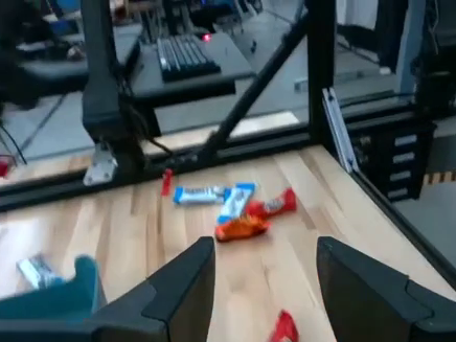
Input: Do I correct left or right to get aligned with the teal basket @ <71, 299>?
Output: Left.
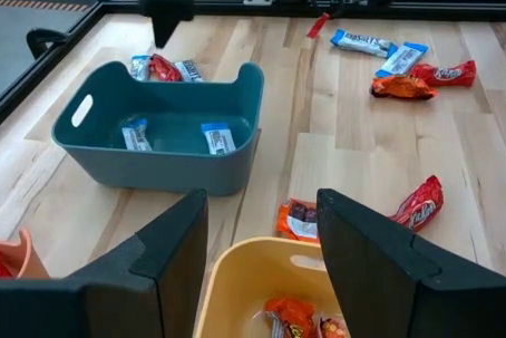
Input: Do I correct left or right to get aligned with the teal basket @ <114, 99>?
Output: Left.
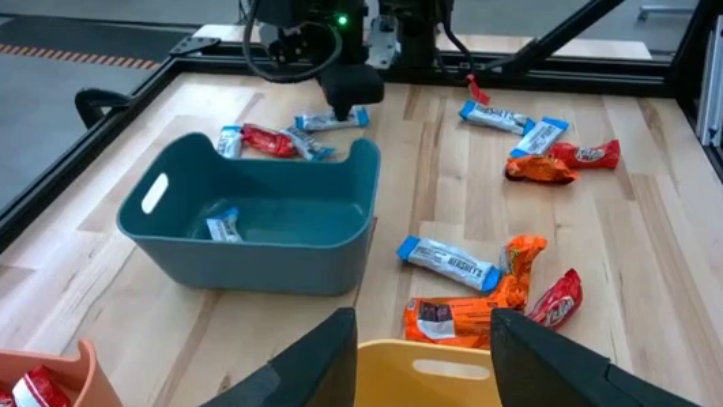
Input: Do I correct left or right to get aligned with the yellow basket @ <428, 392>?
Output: Right.
